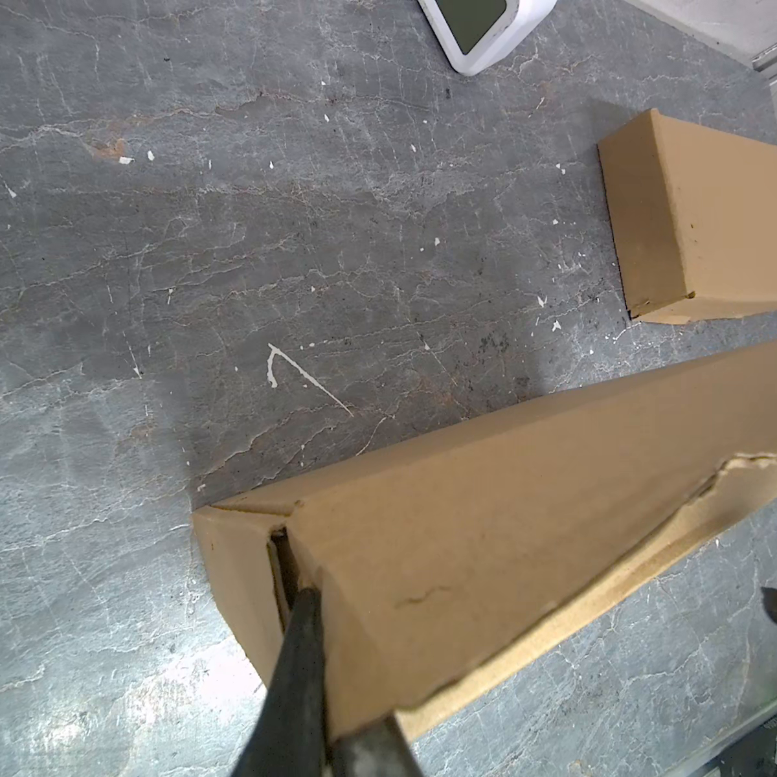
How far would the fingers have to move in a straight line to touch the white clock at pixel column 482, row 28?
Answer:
38.3 centimeters
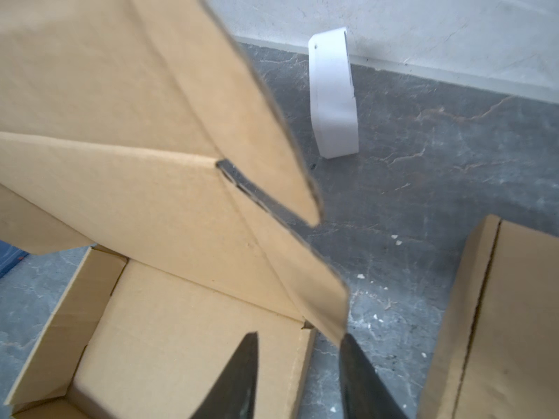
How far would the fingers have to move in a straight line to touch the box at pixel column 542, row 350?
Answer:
17.2 centimeters
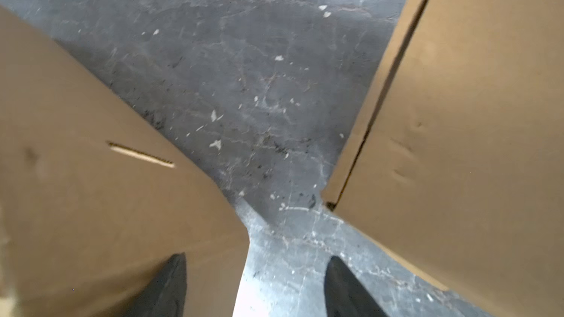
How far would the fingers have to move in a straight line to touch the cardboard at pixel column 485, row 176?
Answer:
12.0 centimeters
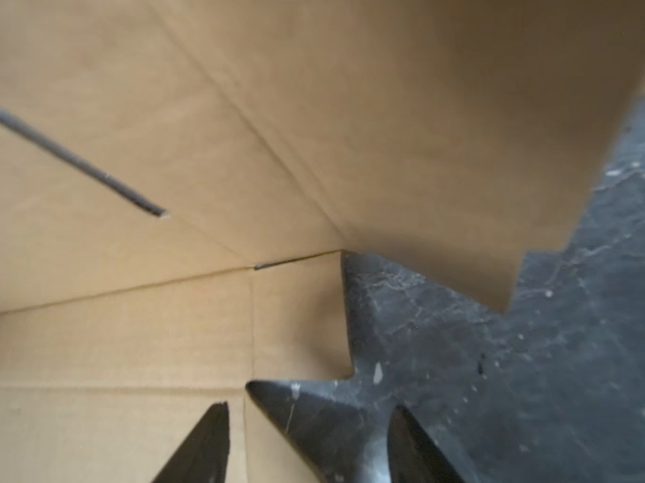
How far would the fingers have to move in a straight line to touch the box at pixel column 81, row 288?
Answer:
15.9 centimeters
